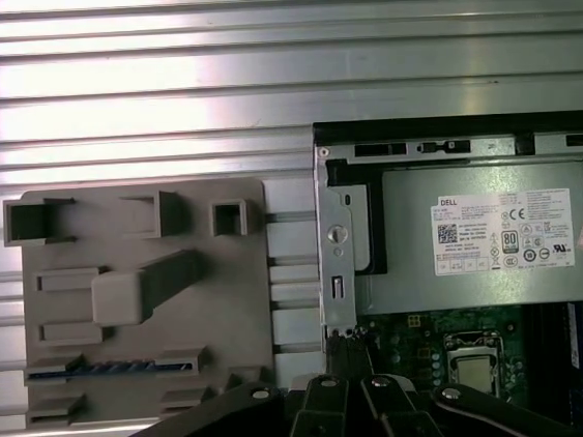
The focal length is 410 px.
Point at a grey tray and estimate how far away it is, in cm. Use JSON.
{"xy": [240, 293], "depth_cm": 36.8}
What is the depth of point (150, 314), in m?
0.243
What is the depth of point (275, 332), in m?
0.372
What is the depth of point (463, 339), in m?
0.356
